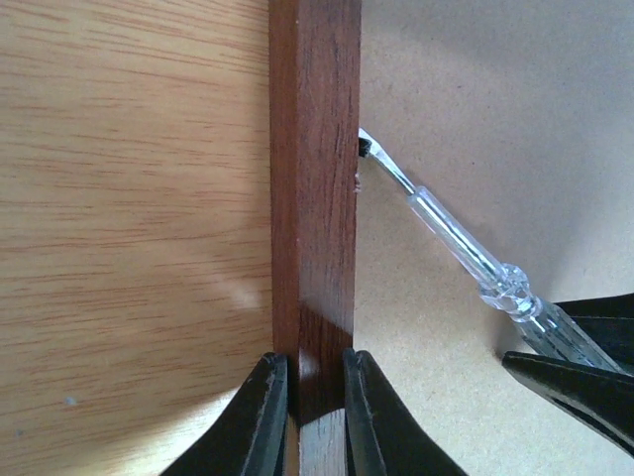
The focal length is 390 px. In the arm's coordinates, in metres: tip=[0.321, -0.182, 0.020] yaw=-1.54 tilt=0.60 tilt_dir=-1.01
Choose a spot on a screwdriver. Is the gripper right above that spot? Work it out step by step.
Screwdriver: at (542, 322)
Where the gripper would land: (316, 372)
Offset right in the picture ≈ 0.070 m
Offset up in the picture ≈ 0.005 m
Picture right, in the arm's axes = (cos(yaw), sin(yaw)) = (cos(-1.54), sin(-1.54)) = (0.031, -1.000)
Picture up, in the arm's axes = (-sin(yaw), cos(yaw)) = (1.000, 0.031)
Move = offset right * picture right + offset up * picture up = 0.070 * (0.031, -1.000) + 0.005 * (1.000, 0.031) = (0.007, -0.070) m
Goal = tip + move = (0.321, -0.182) + (0.007, -0.070) = (0.328, -0.252) m
Length of the move = sqrt(0.007^2 + (-0.070)^2) = 0.070 m
Lined up (within 0.02 m)? 0.070 >= 0.02, so no
